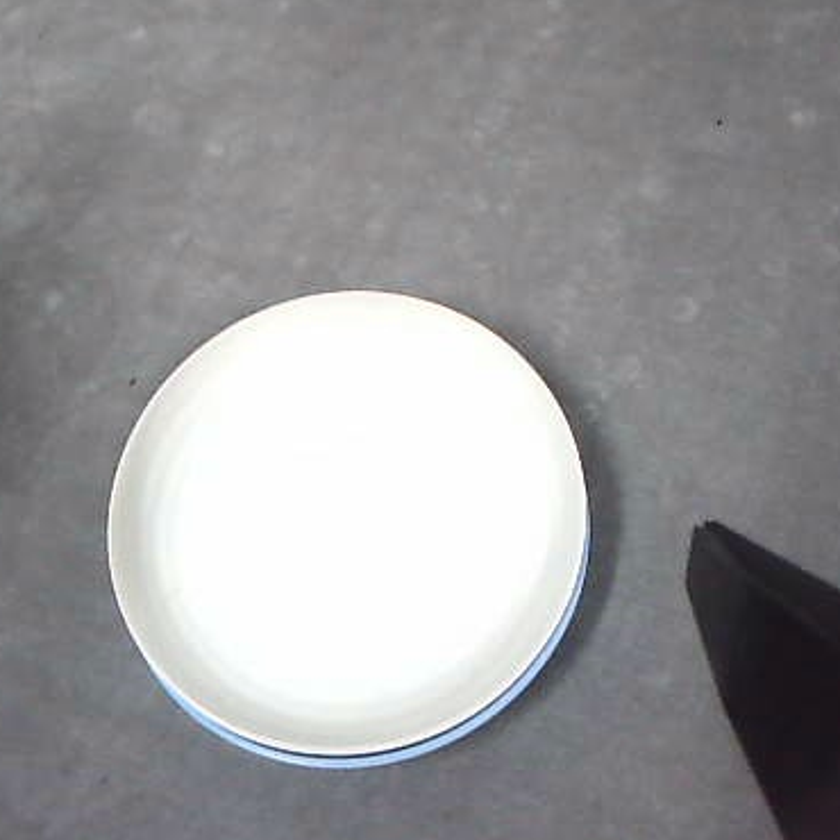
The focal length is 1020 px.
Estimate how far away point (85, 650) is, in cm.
44.9
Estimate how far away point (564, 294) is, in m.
0.505
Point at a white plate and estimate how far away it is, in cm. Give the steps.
Position in the image: (346, 530)
Edge pixels: (110, 525), (586, 525)
Span in pixels = 586 - 110 = 476 px
True span ≈ 20.6 cm
Distance from the camera = focal length * true span / span in pixels = 1020 * 20.6 / 476 = 44.1 cm
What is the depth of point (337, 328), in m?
0.498
